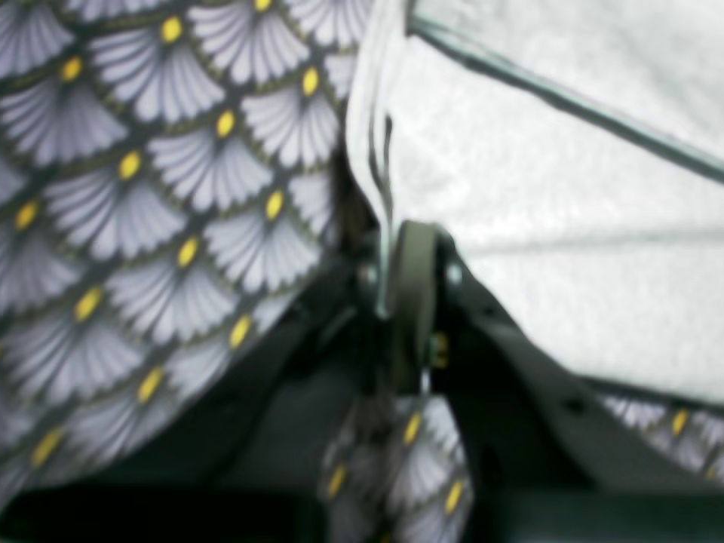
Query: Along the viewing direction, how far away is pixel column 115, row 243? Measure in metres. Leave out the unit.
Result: 0.117
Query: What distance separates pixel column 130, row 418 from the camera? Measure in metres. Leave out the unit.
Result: 0.117
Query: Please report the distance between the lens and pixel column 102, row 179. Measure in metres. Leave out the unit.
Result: 0.117
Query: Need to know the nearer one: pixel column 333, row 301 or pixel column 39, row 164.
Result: pixel column 333, row 301
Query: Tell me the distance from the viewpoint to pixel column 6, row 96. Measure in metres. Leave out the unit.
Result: 0.115
